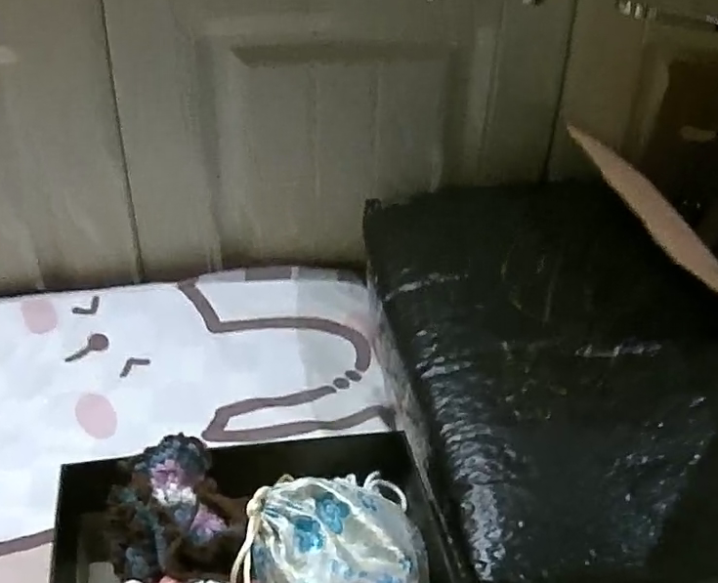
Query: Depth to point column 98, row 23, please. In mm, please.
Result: 474 mm
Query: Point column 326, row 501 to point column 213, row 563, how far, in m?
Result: 0.066 m
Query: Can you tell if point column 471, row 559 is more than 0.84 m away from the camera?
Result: no
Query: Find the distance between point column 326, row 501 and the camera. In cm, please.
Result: 34.0 cm
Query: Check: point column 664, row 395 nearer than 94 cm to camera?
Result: yes
